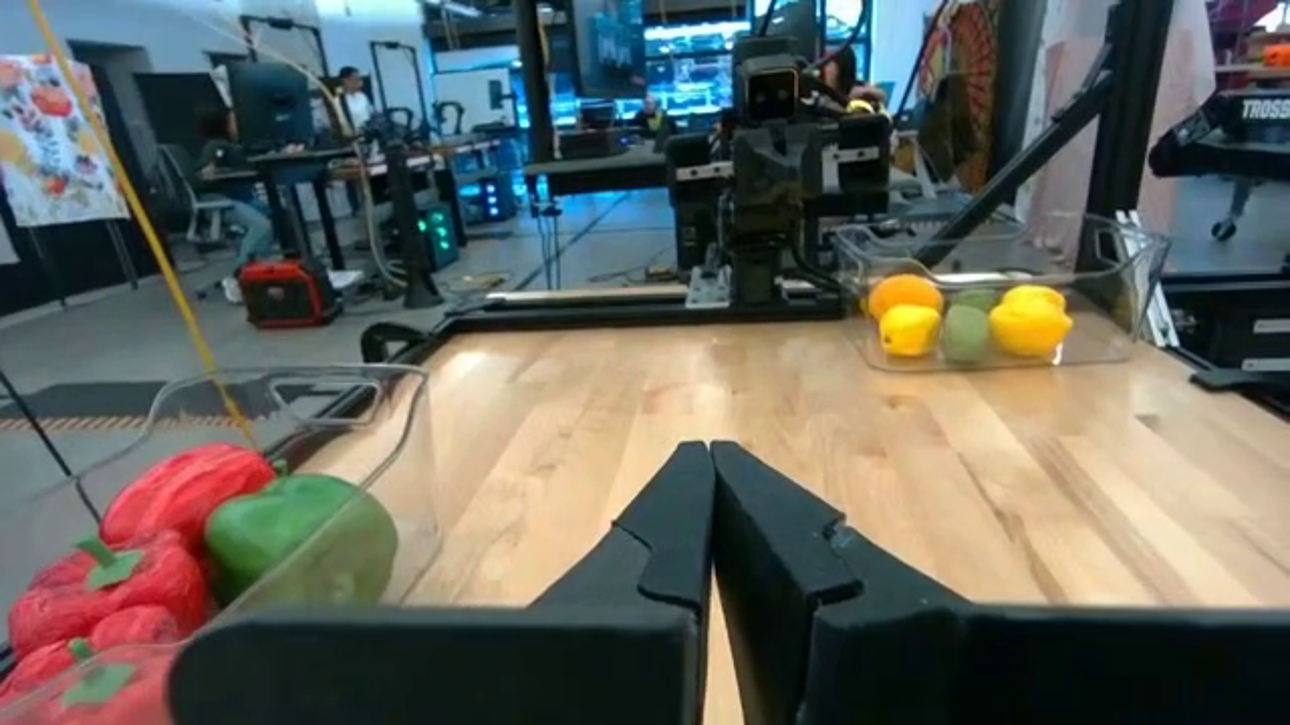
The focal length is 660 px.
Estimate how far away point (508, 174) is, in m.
5.177
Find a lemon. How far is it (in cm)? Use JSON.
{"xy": [912, 321], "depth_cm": 60.1}
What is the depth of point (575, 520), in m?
0.417
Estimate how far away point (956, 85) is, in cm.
405.3
